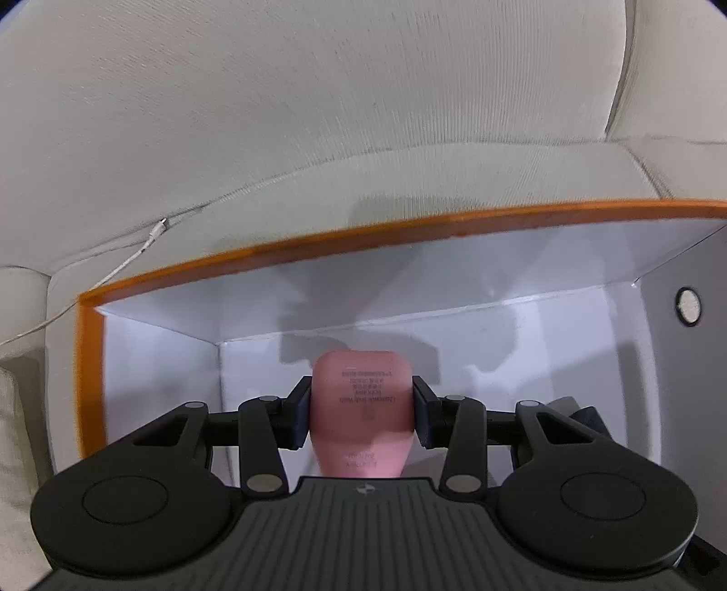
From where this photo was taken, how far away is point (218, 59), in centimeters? Approx. 17.2 cm.
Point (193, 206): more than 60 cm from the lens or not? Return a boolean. False
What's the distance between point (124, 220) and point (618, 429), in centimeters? Approx. 45.5 cm.
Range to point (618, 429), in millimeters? Approx. 163 mm.
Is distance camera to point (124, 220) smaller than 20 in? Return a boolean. True
